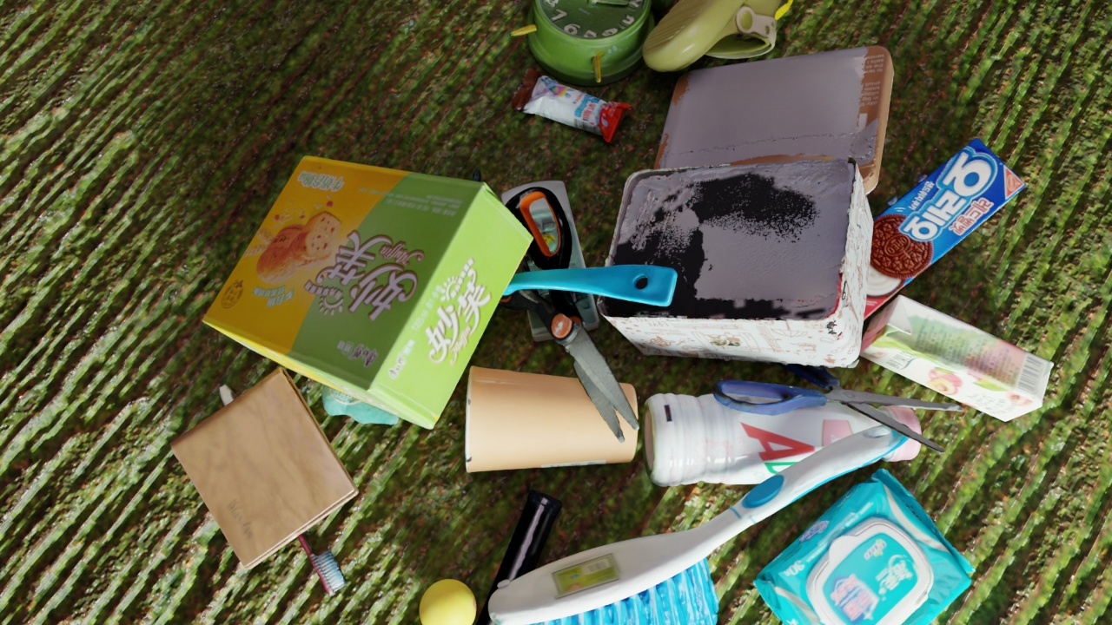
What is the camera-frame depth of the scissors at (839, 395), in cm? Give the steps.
Edge pixels: (715, 398), (936, 444)
Actual span across the view ≈ 16.1 cm
Span in pixels = √((936 − 715)² + (444 − 398)²) = 226 px
Focal length ≈ 800 px
Depth = focal length × actual span / span in pixels = 800 × 16.1 / 226 = 57.0 cm
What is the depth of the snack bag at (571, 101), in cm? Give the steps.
Edge pixels: (518, 88), (619, 125)
Actual span across the view ≈ 9.4 cm
Span in pixels = √((619 − 518)² + (125 − 88)²) = 108 px
Depth = focal length × actual span / span in pixels = 800 × 9.4 / 108 = 69.6 cm
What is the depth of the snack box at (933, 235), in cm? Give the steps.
Edge pixels: (863, 314), (1024, 183)
Actual span across the view ≈ 16.6 cm
Span in pixels = √((1024 − 863)² + (314 − 183)²) = 208 px
Depth = focal length × actual span / span in pixels = 800 × 16.6 / 208 = 63.8 cm
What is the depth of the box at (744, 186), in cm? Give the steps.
Edge pixels: (744, 62), (744, 360)
Actual span across the view ≈ 22.8 cm
Span in pixels = 360 − 62 = 298 px
Depth = focal length × actual span / span in pixels = 800 × 22.8 / 298 = 61.2 cm
